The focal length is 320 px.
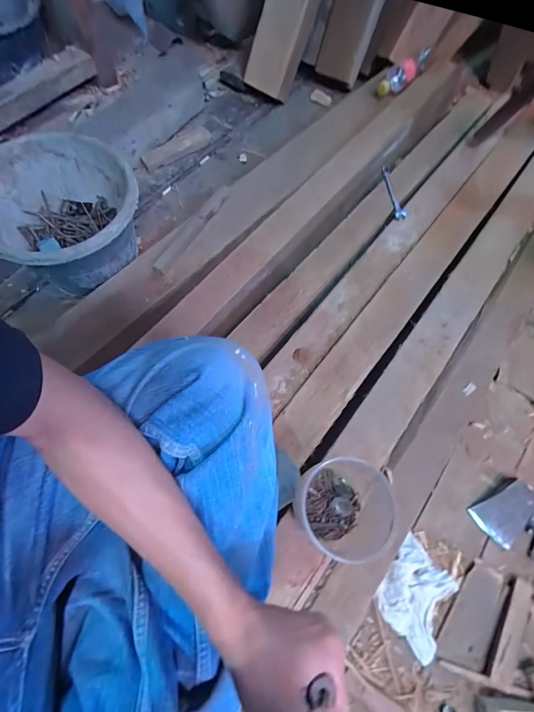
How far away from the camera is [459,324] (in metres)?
0.569

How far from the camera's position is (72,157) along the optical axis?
67.5cm

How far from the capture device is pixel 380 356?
0.547m

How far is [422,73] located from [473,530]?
1098 mm

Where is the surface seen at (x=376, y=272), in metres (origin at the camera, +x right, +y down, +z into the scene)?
(0.210, -0.160, 0.619)

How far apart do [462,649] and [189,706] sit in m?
0.435

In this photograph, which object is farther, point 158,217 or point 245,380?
point 158,217

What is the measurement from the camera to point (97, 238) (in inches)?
21.83

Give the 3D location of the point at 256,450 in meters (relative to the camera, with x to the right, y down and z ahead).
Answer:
(-0.010, 0.092, 0.314)

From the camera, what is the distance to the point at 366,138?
75.2 centimetres

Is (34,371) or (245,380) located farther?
(245,380)

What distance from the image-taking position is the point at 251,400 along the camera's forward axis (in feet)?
0.994

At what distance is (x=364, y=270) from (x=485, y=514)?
48.4 cm

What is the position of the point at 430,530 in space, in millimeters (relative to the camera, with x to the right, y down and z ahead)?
(284, 303, 564)

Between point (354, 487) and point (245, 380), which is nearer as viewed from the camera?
point (245, 380)

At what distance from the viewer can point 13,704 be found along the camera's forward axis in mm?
274

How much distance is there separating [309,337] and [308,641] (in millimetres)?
412

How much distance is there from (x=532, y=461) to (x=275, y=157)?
2.771 feet

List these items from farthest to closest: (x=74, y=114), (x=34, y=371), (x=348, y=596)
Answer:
(x=74, y=114) → (x=348, y=596) → (x=34, y=371)

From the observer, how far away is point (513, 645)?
0.495 m

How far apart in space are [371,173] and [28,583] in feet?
2.953

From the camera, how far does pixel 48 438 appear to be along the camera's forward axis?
253 millimetres

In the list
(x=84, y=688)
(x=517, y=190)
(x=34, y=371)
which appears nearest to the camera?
(x=34, y=371)
